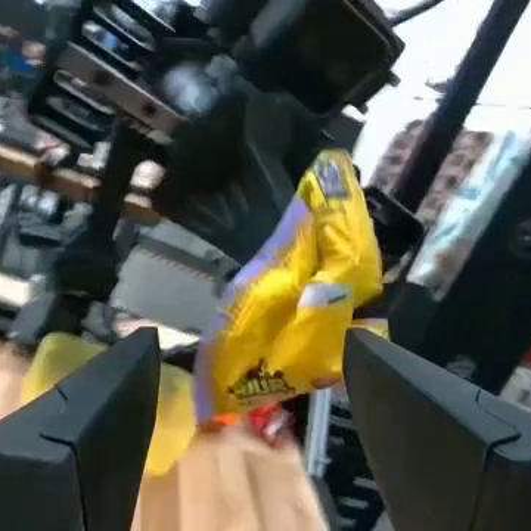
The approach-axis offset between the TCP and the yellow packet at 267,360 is 2.3 centimetres.
